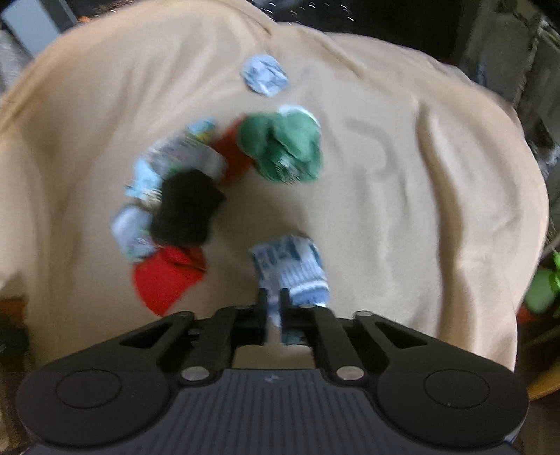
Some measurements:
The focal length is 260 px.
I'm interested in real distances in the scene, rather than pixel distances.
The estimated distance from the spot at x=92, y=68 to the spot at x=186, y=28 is 6.3 inches.
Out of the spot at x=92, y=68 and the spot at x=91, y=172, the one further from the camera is the spot at x=91, y=172.
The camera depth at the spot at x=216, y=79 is 13.9 inches.
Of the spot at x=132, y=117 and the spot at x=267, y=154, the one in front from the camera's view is the spot at x=267, y=154.
